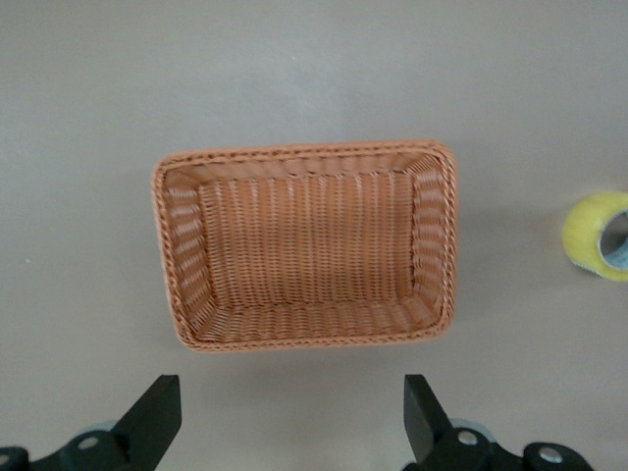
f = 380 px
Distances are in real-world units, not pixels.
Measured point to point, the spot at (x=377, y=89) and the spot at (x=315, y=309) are 11 inches apart.
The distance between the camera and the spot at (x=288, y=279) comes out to 20 inches.
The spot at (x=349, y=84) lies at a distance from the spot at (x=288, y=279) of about 10 inches.
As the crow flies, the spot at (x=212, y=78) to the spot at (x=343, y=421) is 20 inches.
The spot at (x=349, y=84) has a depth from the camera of 18 inches.
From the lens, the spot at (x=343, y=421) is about 22 inches away.
